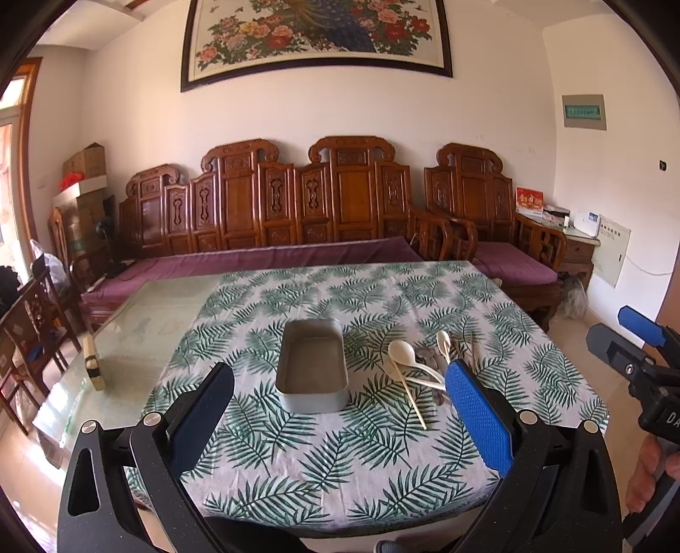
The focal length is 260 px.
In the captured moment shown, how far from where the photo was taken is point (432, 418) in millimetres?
383

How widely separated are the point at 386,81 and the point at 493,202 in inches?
41.87

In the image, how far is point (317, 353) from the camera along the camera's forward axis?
1.777 ft

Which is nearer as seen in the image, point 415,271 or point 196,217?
point 415,271

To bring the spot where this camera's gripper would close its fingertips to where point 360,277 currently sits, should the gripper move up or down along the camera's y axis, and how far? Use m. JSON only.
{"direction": "up", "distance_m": 0.074}

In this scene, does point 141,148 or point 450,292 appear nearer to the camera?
point 450,292

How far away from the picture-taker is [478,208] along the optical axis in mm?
1500

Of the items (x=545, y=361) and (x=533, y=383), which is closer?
(x=533, y=383)

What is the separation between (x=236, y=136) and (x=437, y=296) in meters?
1.49

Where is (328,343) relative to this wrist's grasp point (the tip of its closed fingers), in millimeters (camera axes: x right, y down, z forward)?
(-24, 83, 440)

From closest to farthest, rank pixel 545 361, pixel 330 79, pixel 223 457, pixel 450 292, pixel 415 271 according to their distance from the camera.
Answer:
pixel 223 457 < pixel 545 361 < pixel 450 292 < pixel 415 271 < pixel 330 79

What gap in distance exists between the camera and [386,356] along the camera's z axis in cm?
53.1

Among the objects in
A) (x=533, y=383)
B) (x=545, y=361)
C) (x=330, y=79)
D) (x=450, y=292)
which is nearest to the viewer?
(x=533, y=383)

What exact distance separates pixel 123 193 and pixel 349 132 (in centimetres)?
170.6

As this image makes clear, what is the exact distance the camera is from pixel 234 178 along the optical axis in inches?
55.84

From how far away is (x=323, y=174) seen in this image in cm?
144.2

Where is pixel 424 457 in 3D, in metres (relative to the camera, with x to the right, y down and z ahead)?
(0.127, 0.252, 0.321)

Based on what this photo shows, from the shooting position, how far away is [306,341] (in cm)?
57.3

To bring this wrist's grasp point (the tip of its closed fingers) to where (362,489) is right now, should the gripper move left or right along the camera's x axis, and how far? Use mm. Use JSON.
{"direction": "right", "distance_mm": 31}

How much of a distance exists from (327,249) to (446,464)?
123.2cm

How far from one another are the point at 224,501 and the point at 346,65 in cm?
192.9

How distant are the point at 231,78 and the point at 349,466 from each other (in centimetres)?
193.9

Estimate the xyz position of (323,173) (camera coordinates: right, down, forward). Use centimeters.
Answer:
(-9.6, -68.8, 144.1)

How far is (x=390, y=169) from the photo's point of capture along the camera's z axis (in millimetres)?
1439

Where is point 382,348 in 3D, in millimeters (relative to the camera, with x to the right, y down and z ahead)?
(92, 127, 552)

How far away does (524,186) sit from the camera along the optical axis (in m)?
1.48

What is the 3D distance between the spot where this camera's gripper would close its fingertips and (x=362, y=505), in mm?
285
